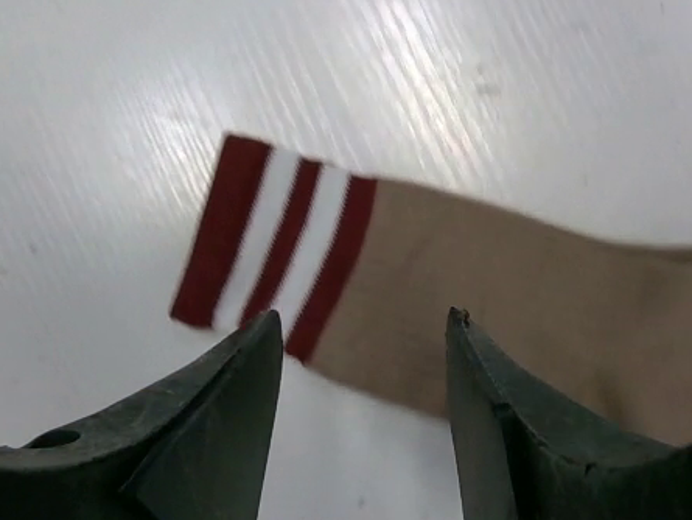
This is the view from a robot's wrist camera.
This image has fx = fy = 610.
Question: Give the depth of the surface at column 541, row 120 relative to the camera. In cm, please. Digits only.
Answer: 21.9

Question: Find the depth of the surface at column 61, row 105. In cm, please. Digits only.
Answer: 23.5

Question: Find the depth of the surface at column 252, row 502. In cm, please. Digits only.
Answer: 12.2

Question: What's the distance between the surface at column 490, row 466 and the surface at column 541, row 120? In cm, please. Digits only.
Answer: 16.4

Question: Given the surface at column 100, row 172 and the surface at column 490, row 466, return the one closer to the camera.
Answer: surface at column 490, row 466

